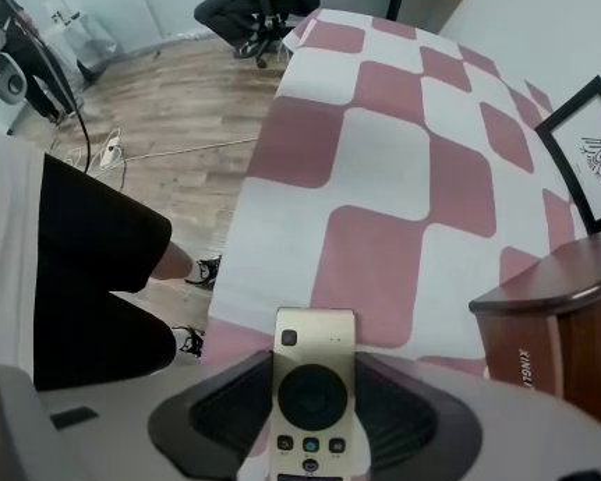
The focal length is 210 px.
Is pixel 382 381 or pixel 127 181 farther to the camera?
pixel 127 181

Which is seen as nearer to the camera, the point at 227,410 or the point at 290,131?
the point at 227,410

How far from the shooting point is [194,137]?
3.829ft

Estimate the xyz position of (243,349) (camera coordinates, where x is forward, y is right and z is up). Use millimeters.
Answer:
(115, -35, -65)

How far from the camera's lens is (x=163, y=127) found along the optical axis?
1.22 meters

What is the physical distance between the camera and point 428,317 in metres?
0.12

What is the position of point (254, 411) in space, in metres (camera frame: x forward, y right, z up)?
(0.076, -0.021, -0.075)

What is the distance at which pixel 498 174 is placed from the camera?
14.3cm

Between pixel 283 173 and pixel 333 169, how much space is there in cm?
3.5

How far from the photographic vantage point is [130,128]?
1253mm

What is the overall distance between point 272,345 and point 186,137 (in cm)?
144.9

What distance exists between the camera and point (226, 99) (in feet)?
4.06

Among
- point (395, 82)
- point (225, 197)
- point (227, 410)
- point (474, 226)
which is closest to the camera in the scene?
point (227, 410)

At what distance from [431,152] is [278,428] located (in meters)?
0.22

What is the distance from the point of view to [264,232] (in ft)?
0.44

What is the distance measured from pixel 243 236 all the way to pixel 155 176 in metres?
1.34

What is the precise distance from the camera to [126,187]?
43.81 inches
